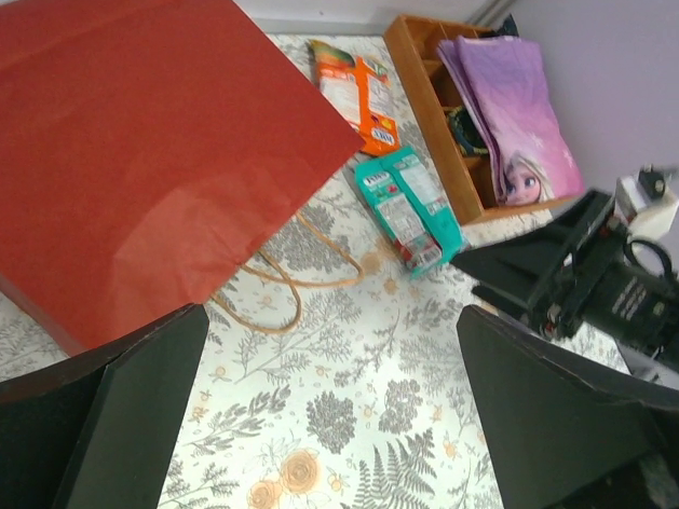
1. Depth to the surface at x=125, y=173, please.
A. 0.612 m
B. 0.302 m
B.
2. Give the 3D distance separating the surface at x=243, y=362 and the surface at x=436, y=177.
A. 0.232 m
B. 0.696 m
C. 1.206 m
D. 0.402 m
D.
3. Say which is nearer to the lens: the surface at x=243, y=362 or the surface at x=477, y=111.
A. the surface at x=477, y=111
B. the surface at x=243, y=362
B.
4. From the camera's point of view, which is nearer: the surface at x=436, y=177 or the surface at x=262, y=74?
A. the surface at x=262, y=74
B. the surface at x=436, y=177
A.
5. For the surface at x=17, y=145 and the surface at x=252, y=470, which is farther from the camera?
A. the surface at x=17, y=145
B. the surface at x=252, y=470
B.
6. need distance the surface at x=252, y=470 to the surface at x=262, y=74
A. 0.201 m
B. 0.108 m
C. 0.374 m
C.
